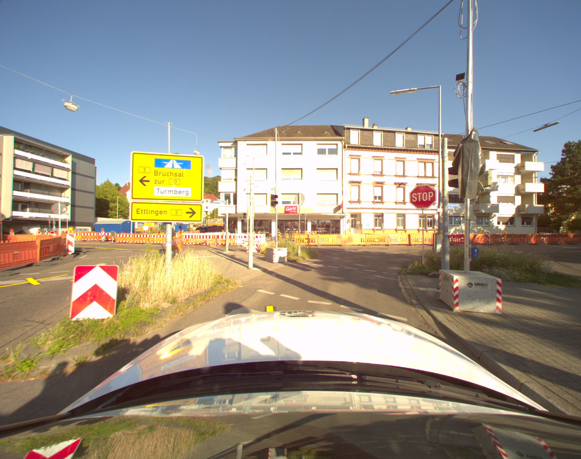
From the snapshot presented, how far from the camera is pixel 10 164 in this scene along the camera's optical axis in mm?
28337

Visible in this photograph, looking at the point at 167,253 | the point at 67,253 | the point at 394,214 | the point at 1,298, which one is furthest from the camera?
the point at 394,214

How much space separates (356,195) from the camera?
86.0ft

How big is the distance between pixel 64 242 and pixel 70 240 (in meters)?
0.29

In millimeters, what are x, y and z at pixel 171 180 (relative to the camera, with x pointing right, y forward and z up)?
(-3163, 5586, 1204)

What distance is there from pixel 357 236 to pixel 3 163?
4540cm

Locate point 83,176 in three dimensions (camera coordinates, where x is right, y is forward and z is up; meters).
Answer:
(-37.52, 38.62, 8.99)

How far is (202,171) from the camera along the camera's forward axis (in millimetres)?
5740

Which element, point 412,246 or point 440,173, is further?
point 440,173

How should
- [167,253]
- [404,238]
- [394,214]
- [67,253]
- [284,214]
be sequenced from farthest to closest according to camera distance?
1. [394,214]
2. [284,214]
3. [404,238]
4. [67,253]
5. [167,253]

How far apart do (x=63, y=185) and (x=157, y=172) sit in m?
43.7

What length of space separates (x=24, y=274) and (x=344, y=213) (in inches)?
942

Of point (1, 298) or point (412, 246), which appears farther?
point (412, 246)

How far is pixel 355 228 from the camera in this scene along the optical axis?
2714cm

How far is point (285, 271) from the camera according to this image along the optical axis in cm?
759

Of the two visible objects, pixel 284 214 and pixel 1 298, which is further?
pixel 284 214

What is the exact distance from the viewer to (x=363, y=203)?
26133 mm

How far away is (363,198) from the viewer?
2614cm

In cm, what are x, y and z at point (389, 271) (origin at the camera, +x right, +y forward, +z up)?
(342, 785, -155)

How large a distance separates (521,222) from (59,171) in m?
67.2

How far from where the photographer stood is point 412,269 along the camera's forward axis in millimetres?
7581

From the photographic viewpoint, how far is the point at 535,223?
29145 mm

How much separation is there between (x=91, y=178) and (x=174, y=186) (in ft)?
160
